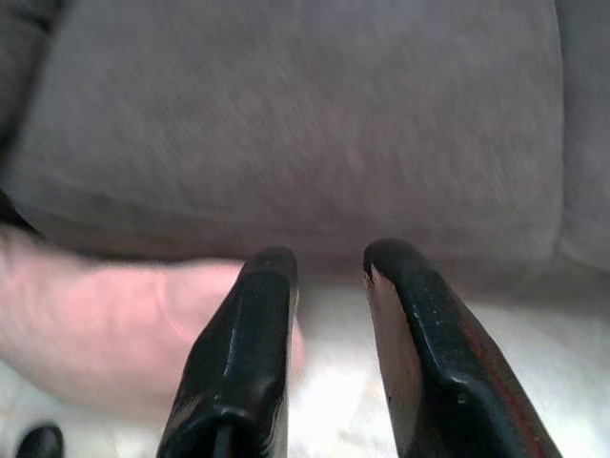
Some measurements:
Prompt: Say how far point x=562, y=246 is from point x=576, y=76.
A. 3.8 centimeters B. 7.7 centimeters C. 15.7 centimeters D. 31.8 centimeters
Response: C. 15.7 centimeters

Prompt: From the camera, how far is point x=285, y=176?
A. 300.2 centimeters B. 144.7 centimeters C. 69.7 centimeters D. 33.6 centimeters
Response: D. 33.6 centimeters

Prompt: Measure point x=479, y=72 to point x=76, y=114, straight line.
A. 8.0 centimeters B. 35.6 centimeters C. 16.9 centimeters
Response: B. 35.6 centimeters

